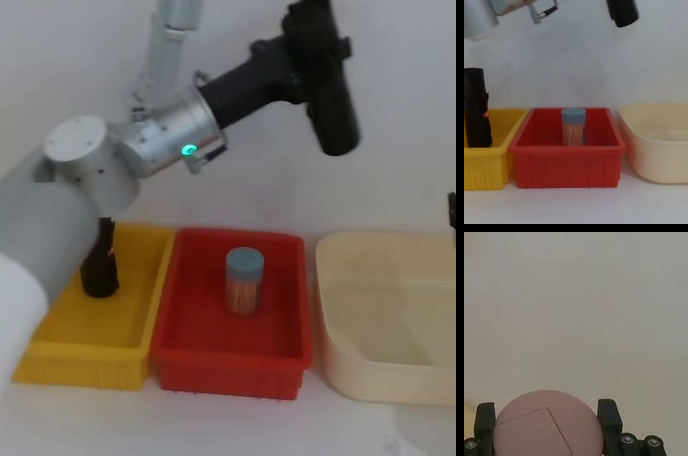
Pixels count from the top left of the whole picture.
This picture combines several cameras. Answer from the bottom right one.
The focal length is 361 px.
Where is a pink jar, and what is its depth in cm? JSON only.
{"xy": [534, 450], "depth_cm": 15.3}
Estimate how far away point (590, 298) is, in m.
0.30
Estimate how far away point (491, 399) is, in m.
0.37
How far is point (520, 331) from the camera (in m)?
0.33
